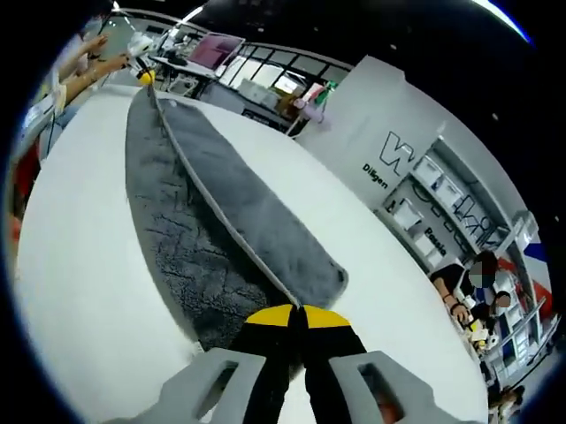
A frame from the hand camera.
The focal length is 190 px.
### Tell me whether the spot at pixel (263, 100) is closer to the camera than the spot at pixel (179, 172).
Nope.

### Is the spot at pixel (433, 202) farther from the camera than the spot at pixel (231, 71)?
Nope.

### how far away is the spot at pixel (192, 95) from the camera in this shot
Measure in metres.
0.76

